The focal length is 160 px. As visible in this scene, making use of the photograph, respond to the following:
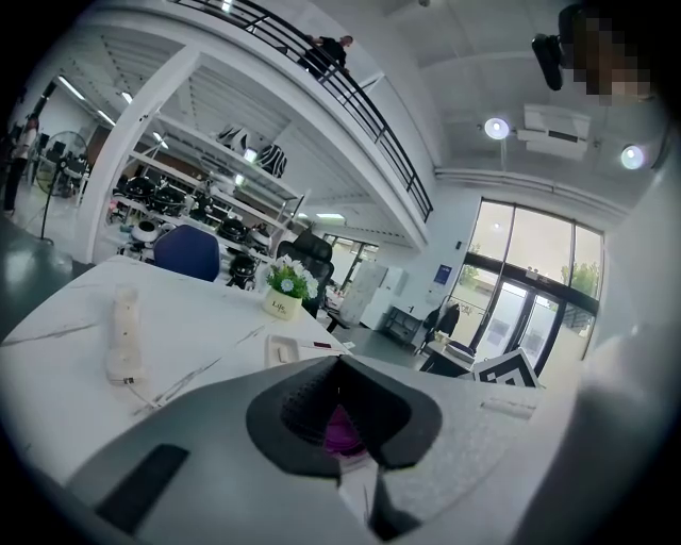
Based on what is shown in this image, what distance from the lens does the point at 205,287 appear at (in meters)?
0.419

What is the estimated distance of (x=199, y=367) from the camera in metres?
0.178

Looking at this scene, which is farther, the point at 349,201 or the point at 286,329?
the point at 349,201

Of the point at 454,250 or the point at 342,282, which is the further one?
the point at 342,282

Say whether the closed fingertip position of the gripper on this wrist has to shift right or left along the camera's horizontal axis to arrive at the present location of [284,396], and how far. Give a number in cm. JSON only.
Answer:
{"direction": "left", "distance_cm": 3.2}

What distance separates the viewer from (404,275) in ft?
12.158

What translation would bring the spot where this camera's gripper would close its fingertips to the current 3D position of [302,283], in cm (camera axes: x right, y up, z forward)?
(-11.5, 2.5, 36.8)

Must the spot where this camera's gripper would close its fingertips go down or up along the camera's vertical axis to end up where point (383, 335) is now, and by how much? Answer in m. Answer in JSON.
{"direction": "down", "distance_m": 1.337}

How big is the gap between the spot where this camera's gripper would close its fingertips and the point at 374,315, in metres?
3.801

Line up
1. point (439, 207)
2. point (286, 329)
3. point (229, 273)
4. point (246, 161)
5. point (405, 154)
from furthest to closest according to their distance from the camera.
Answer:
point (439, 207), point (405, 154), point (229, 273), point (246, 161), point (286, 329)

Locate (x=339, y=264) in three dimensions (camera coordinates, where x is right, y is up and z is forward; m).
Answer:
(0.061, 0.334, 5.441)

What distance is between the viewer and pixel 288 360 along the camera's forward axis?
9.01 inches

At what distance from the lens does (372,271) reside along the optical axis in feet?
13.484

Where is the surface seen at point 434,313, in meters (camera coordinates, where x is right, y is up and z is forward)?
(2.067, -0.840, 3.100)

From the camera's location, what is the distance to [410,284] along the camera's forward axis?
3681 mm

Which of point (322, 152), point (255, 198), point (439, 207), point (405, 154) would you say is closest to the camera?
point (322, 152)

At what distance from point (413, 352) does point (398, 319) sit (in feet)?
2.731

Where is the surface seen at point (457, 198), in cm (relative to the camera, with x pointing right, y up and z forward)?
(309.7, 198.1, 341.1)

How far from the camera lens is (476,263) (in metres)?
2.997

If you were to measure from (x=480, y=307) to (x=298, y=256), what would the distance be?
12.462 feet

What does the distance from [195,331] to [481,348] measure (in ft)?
14.072

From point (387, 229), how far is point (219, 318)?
14.390ft

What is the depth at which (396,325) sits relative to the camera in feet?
11.728

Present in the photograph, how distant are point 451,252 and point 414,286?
118.7cm

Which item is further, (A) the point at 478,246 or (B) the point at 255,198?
(B) the point at 255,198

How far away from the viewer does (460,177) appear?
318.2 cm

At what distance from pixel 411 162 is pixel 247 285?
12.887ft
